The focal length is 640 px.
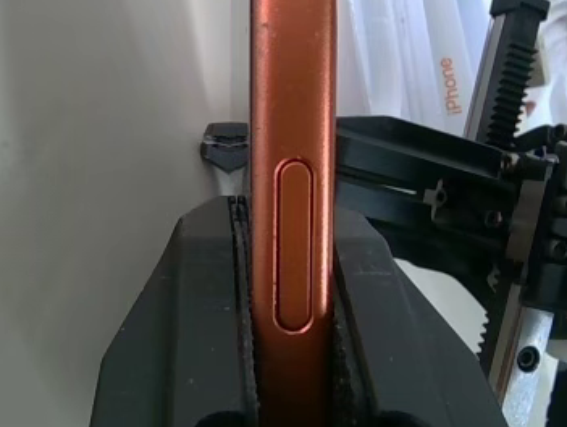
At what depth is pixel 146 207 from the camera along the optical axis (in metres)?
0.123

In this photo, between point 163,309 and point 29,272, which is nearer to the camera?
point 163,309

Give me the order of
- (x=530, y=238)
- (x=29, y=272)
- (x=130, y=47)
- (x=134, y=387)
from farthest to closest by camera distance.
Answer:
(x=530, y=238) → (x=130, y=47) → (x=29, y=272) → (x=134, y=387)

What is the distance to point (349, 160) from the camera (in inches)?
5.61

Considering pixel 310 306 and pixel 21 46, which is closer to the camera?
pixel 310 306

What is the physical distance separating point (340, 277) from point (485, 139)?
0.371 ft

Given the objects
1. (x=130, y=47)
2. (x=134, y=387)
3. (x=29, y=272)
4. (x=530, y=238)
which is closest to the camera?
(x=134, y=387)

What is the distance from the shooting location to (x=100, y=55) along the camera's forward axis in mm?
115

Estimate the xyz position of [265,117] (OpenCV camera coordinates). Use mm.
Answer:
(-2, -10, 66)

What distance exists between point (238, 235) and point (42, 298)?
37mm

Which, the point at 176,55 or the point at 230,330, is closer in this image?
the point at 230,330

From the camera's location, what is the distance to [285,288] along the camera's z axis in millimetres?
67

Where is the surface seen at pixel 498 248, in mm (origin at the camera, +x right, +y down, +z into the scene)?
(51, 8, 160)

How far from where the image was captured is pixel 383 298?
0.073 metres

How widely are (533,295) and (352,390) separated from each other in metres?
0.099

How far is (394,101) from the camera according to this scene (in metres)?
0.267

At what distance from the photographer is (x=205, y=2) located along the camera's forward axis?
151 millimetres

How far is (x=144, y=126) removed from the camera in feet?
0.410

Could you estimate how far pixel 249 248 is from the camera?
7.2cm

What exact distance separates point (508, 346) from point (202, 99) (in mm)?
91

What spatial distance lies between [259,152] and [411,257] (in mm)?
100

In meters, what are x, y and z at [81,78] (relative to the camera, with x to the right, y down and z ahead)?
(-0.036, -0.024, 0.110)
